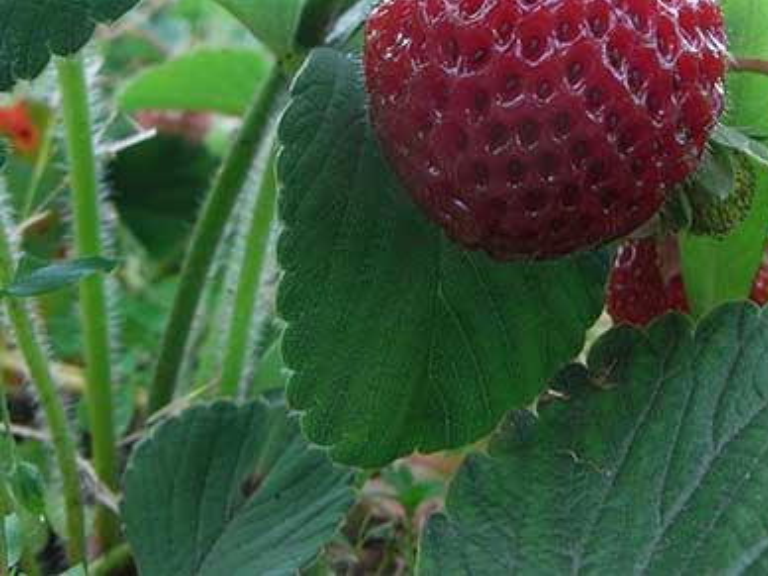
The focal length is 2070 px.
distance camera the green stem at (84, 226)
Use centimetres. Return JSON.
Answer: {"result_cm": 23.1}
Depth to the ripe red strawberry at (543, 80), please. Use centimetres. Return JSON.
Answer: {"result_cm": 18.9}
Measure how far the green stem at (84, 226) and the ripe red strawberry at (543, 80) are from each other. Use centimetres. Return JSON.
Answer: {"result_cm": 6.8}
